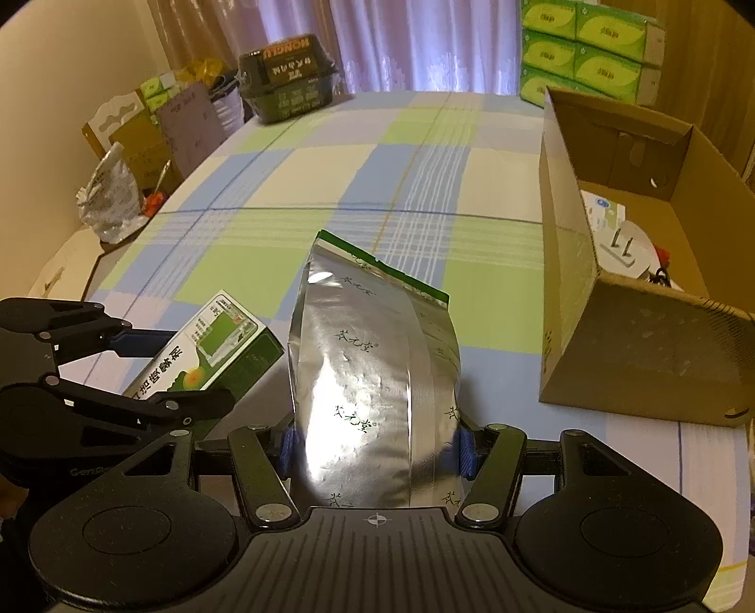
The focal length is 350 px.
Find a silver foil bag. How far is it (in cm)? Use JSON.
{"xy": [373, 348], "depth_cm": 11.9}
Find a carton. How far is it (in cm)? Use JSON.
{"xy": [543, 52], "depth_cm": 44.8}
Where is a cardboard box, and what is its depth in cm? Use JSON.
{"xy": [625, 345], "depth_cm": 15.9}
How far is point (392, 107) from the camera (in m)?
0.596
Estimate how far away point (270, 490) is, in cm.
6.5
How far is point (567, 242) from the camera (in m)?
0.199
